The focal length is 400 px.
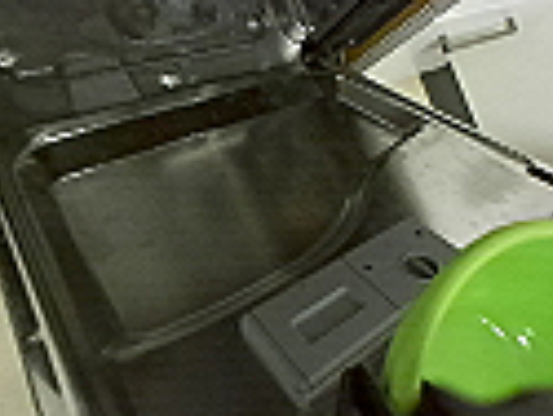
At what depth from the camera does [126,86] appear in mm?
595

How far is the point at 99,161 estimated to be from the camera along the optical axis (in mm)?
505

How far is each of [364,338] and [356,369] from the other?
16.3cm

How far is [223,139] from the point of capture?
0.55m

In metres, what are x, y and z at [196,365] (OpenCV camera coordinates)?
(-0.058, 0.115, 0.298)

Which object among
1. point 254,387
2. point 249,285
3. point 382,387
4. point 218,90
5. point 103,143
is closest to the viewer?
point 382,387

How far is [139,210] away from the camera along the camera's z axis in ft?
1.47

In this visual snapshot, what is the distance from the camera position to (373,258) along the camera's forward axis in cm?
33.8

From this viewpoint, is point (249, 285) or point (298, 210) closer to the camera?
point (249, 285)

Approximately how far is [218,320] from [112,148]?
0.987 ft

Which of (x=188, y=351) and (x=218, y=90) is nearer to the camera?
(x=188, y=351)

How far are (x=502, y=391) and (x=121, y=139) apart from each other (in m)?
0.51

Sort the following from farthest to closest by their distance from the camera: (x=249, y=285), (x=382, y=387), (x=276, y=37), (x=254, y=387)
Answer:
(x=276, y=37), (x=249, y=285), (x=254, y=387), (x=382, y=387)

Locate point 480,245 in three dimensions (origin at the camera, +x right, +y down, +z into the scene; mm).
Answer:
(68, 13, 130)

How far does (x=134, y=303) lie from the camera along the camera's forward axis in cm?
35.4

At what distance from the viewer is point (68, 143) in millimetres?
520

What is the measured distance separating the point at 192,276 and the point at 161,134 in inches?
9.71

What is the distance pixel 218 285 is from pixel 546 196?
1.183 feet

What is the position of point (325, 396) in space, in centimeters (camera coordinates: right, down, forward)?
(3.2, 12.5, 26.5)

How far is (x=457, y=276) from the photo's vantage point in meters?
0.13

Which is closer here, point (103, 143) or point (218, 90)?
point (103, 143)

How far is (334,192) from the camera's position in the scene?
47.1cm

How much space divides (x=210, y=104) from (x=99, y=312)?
353mm
